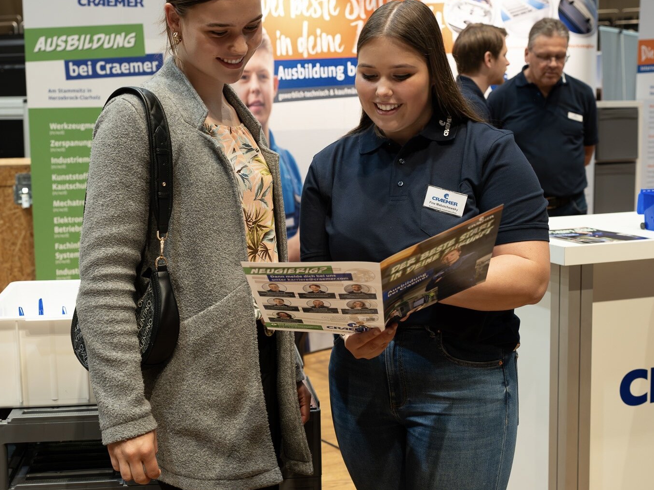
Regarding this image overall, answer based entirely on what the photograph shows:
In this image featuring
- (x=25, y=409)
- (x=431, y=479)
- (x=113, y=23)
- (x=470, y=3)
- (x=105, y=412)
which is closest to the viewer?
(x=105, y=412)

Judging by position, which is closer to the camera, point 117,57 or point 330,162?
point 330,162

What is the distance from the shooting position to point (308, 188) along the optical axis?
152 centimetres

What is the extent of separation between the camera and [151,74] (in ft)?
13.2

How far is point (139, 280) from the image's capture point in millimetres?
1261

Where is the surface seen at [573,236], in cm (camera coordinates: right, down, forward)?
(73, -3, 231)

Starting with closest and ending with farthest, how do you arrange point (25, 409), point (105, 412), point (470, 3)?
1. point (105, 412)
2. point (25, 409)
3. point (470, 3)

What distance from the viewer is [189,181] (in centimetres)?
125

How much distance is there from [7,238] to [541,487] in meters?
3.49

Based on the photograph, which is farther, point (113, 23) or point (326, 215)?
point (113, 23)

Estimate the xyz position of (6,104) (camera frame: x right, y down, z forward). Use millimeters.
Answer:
(-2319, -1014, 5440)

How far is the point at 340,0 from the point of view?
15.8 ft

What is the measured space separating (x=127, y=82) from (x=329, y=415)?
204 centimetres

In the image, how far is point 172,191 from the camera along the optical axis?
1231mm

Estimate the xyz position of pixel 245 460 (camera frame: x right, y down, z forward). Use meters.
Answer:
(-0.14, 0.37, 1.31)

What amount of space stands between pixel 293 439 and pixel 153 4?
10.1ft

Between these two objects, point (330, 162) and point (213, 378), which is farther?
point (330, 162)

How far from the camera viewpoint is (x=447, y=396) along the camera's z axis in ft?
4.55

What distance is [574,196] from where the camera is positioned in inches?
166

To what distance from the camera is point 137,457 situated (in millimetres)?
1211

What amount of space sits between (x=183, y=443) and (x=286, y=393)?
211 millimetres

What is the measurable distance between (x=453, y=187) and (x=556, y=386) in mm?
1146

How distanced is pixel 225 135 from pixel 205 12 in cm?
22
